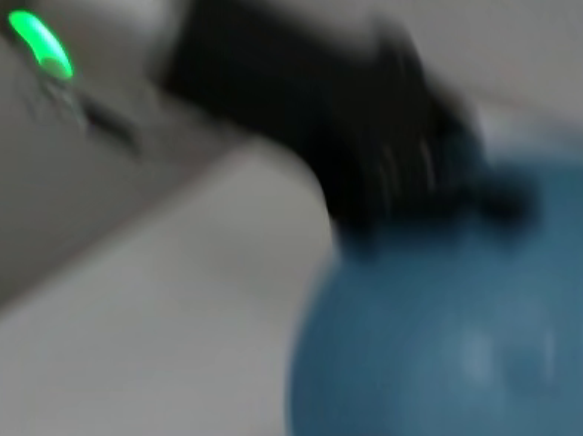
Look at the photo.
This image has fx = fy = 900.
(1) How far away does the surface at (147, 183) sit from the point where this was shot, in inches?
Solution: about 46.7in
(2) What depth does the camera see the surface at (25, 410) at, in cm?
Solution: about 59.5cm
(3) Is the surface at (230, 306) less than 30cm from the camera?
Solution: no
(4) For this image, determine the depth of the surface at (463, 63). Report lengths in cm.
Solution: about 61.0cm
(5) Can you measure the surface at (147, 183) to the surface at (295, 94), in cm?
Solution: about 86.1cm
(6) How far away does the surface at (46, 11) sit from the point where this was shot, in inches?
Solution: about 12.9in
